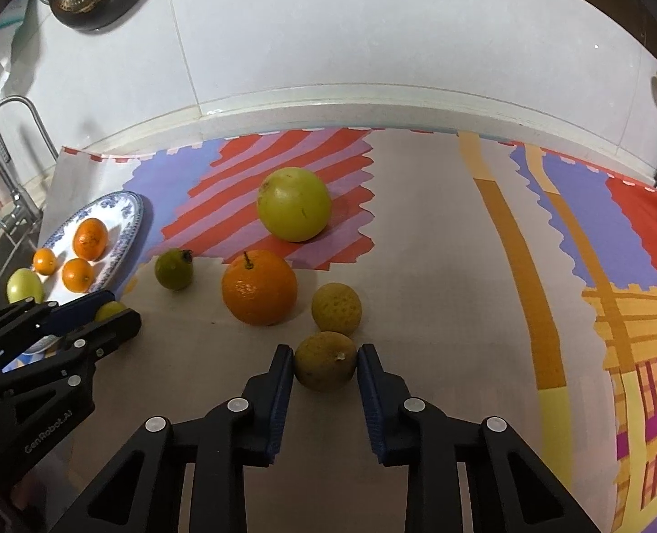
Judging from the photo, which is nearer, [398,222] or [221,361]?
[221,361]

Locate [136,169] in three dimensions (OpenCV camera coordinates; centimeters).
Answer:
(-28.0, -14.6, 32.2)

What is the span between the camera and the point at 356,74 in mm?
249

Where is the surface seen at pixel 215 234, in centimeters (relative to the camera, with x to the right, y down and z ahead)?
(-8.9, -2.6, 20.8)

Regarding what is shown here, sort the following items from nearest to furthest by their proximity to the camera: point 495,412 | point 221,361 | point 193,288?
point 495,412, point 221,361, point 193,288

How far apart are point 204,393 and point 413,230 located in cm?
17.0

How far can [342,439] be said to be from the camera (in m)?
0.11

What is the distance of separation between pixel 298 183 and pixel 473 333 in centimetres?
13.4

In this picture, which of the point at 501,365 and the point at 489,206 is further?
the point at 489,206

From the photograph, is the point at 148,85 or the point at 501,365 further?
the point at 148,85

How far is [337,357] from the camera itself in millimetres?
109

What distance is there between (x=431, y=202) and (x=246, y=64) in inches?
9.94

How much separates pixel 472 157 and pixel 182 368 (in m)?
0.31

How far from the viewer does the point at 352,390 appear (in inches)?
4.97

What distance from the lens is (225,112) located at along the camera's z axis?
294mm

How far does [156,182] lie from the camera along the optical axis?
283 millimetres

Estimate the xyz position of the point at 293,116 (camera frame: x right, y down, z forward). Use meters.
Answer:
(-0.039, -0.171, 0.284)

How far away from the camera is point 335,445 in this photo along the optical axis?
109mm

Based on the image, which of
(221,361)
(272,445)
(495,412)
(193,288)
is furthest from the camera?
(193,288)

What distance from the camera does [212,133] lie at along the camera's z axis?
12.03 inches

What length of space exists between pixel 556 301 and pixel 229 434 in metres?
0.20

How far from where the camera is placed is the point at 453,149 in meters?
0.26

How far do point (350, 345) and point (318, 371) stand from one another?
0.02 metres
